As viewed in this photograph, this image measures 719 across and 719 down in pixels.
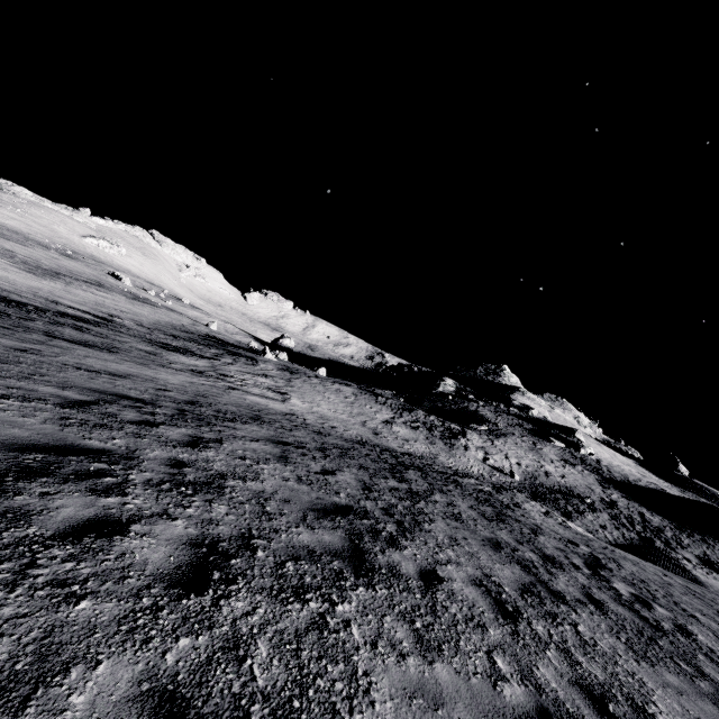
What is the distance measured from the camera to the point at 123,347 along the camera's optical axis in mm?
15742

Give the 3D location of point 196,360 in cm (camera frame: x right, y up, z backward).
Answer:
(-979, -3, -2153)

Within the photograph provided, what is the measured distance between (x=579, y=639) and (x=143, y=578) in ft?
18.1

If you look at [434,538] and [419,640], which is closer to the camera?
[419,640]

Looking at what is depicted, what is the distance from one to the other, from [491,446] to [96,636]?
104 feet

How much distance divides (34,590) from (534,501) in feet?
72.3

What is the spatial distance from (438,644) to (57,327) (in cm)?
1693

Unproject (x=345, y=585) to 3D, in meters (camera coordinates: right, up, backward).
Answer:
(-0.16, -2.50, -3.97)

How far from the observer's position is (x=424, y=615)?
157 inches

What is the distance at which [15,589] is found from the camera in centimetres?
237

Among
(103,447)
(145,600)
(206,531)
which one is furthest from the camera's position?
(103,447)

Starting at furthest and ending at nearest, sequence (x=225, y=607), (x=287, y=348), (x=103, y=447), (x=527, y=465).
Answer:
(x=287, y=348)
(x=527, y=465)
(x=103, y=447)
(x=225, y=607)

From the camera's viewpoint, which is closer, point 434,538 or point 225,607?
point 225,607

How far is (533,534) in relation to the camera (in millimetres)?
10641

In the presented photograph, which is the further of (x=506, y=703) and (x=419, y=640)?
(x=419, y=640)

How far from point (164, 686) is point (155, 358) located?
16.8m

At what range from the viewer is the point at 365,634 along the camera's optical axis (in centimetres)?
328

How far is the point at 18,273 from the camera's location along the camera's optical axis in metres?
24.2

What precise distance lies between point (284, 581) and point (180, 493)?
6.37 feet

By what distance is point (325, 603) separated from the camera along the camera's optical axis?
11.5 feet

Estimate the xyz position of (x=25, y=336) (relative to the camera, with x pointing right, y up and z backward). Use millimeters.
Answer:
(-9791, 675, -10531)

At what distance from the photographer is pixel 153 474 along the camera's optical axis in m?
4.91

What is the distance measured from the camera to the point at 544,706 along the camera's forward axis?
10.6 ft
